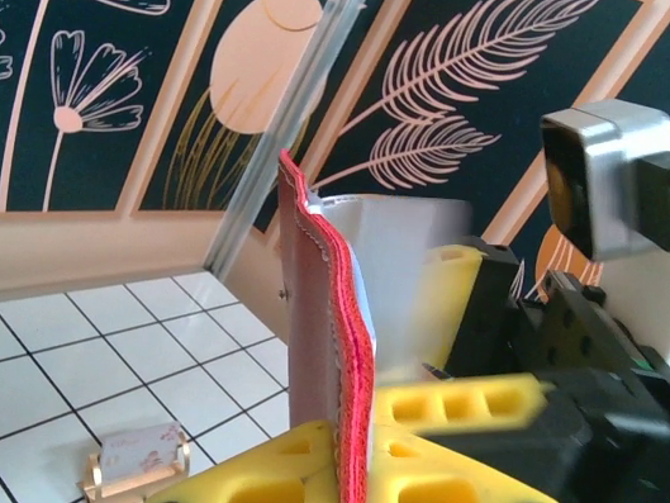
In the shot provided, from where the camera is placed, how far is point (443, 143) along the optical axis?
0.805 metres

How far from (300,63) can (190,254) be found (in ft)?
1.347

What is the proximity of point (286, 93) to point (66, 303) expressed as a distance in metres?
0.504

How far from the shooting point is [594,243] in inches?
5.92

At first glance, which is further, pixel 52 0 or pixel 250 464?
pixel 52 0

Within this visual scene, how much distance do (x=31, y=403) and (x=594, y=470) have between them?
1.949 feet

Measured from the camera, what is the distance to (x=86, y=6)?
1.846 feet

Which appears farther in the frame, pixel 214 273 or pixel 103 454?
pixel 214 273

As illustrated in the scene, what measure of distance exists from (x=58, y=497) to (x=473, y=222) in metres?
0.646

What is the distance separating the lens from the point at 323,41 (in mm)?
869

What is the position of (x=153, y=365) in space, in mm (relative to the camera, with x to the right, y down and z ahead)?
(-252, 159, 694)

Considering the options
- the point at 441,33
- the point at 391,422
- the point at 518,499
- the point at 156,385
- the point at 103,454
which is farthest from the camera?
the point at 441,33

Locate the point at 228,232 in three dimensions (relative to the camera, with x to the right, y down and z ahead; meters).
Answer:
(-0.212, -0.038, 1.004)

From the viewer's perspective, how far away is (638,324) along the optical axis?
0.165m

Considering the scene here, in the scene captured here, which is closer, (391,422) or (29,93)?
(391,422)

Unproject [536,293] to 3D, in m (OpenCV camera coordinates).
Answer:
(0.305, 0.063, 0.752)

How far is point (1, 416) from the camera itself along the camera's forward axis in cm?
51.9

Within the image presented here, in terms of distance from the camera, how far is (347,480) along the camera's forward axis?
64 mm

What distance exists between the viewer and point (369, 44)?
2.797ft

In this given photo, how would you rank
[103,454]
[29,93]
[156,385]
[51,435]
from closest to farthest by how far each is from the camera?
[103,454]
[51,435]
[29,93]
[156,385]

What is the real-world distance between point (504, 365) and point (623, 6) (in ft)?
2.171

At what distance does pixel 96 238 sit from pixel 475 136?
23.83 inches

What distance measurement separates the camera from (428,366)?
8.64 inches
